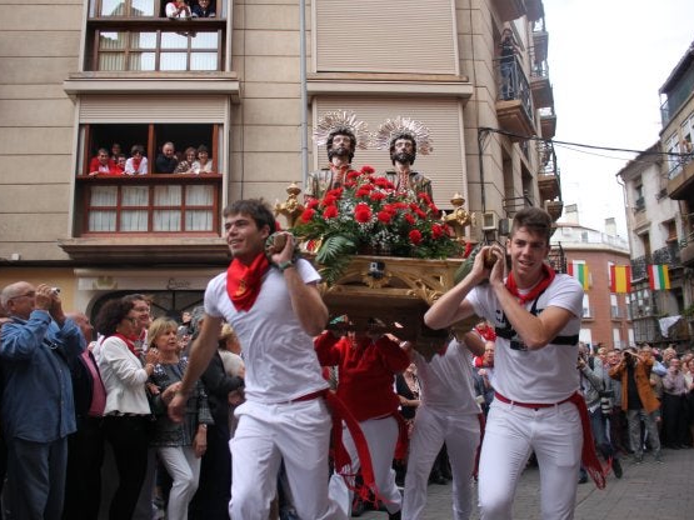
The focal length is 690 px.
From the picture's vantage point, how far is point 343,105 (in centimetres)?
1605

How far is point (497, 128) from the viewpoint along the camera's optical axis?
59.9 feet

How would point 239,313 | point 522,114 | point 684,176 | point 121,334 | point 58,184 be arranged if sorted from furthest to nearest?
point 684,176
point 522,114
point 58,184
point 121,334
point 239,313

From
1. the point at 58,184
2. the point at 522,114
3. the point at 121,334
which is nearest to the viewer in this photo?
the point at 121,334

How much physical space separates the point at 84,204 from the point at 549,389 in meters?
13.5

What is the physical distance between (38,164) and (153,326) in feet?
36.0

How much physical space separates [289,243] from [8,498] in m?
3.98

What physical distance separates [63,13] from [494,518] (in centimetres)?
1646

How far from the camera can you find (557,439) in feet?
12.6

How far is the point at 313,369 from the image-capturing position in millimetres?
3978

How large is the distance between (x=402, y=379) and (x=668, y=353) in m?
10.0

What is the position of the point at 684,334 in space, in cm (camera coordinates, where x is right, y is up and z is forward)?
(1592, -351, 3291)

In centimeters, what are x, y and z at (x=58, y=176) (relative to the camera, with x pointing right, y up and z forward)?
(-655, 189, 1564)

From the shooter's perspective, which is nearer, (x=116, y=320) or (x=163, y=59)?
(x=116, y=320)

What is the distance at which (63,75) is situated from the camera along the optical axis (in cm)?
1616

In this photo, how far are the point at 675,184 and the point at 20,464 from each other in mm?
34285

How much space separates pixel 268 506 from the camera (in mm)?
3737

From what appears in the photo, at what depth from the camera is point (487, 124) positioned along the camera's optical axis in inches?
687

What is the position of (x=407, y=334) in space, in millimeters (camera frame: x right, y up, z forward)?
(489, -607, 5663)

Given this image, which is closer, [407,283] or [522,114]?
[407,283]

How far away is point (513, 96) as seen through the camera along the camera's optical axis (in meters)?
18.9

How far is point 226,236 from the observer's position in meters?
4.08

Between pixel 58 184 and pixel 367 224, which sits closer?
pixel 367 224
